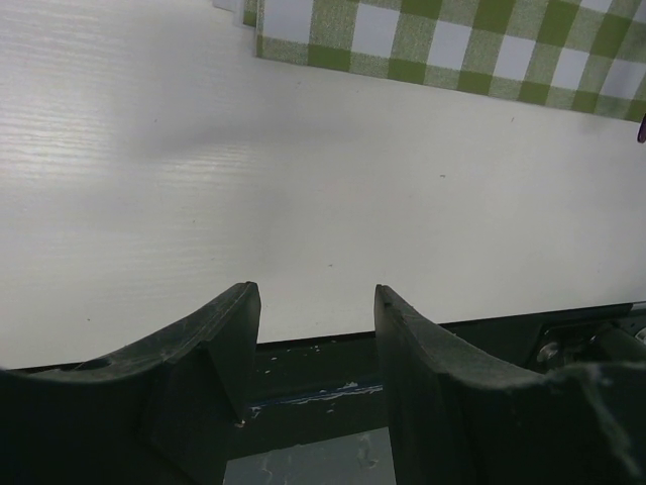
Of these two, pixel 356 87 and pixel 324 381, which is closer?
pixel 356 87

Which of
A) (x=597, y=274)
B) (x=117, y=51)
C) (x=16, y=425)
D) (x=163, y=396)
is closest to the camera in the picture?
(x=16, y=425)

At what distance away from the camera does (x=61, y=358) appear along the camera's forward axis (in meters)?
0.26

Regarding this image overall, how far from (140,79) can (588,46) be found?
11.23 inches

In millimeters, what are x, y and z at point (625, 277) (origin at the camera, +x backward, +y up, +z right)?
(-430, -34, 329)

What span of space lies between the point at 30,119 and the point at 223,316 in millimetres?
165

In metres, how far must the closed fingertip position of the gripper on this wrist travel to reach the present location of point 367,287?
0.17

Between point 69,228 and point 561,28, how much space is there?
0.33m

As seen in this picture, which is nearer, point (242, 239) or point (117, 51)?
point (117, 51)

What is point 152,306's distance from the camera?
0.869ft

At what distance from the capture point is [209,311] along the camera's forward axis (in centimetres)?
10.9

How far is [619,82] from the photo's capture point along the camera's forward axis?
0.28m

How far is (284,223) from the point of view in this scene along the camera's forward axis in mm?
264

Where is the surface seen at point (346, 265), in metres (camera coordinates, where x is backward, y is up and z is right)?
(-0.299, -0.014, 0.015)

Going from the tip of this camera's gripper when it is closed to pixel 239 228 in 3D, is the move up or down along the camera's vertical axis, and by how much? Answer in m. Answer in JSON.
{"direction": "up", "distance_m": 0.027}

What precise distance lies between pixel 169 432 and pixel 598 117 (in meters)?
0.36

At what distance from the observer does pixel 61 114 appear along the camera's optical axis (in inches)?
7.60

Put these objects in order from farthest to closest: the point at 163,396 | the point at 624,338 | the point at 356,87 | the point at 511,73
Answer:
the point at 624,338 → the point at 511,73 → the point at 356,87 → the point at 163,396

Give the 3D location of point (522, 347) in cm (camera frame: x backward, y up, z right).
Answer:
(-43.5, -11.2, 21.6)

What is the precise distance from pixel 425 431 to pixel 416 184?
0.23 metres

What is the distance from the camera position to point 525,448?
0.04 m

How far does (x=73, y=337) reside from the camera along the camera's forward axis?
0.26m

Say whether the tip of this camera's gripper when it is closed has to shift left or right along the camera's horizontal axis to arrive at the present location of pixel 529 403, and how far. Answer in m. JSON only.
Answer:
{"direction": "right", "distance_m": 0.025}

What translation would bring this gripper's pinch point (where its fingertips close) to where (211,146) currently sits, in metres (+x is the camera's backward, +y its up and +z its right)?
(-0.074, 0.073, -0.061)

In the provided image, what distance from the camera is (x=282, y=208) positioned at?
258 millimetres

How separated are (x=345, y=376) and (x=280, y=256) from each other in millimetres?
151
